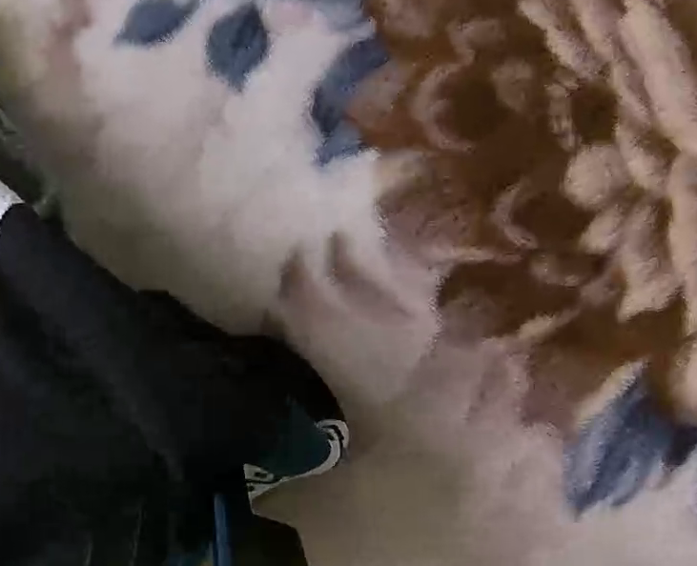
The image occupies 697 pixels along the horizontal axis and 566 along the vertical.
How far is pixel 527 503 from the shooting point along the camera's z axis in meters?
0.152

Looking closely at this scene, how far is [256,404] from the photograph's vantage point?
0.129 meters

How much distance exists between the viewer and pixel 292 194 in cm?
16.9

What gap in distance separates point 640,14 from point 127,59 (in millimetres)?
170

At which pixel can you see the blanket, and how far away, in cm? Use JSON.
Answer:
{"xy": [532, 150], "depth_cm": 15.9}

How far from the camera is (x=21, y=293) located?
0.414 feet

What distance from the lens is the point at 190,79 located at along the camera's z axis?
17.6 cm

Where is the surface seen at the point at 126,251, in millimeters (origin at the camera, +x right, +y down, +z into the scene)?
(-69, -11, 174)

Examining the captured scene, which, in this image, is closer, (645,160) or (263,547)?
(263,547)

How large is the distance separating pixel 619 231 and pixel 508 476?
0.243 feet

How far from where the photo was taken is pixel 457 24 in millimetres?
165

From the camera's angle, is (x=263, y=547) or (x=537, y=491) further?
(x=537, y=491)

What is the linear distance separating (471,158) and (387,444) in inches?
3.25

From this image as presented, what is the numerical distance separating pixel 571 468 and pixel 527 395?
0.081 feet

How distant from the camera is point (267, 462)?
130mm

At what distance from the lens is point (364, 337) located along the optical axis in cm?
16.2

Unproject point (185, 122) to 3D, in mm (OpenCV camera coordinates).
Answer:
(-50, -52, 176)
